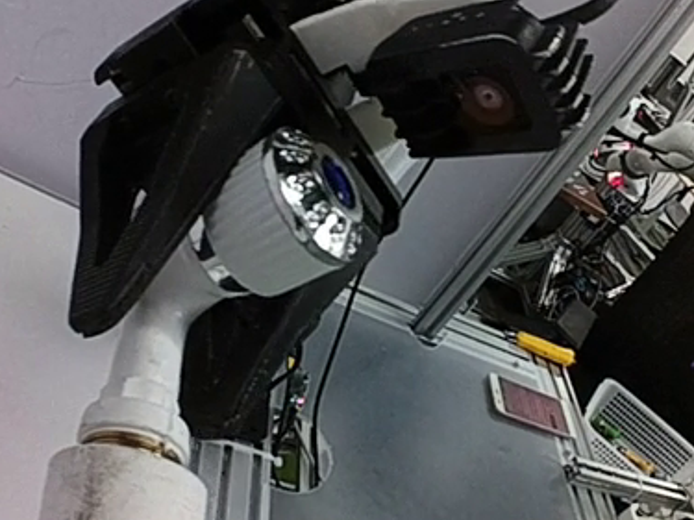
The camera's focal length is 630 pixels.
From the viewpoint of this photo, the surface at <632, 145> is 211.5 centimetres away.
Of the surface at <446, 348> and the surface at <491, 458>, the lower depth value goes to the surface at <491, 458>.
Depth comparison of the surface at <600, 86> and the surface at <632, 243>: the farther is the surface at <632, 243>.
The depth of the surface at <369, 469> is 64.0 centimetres.
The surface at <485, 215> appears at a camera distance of 77.2 centimetres.
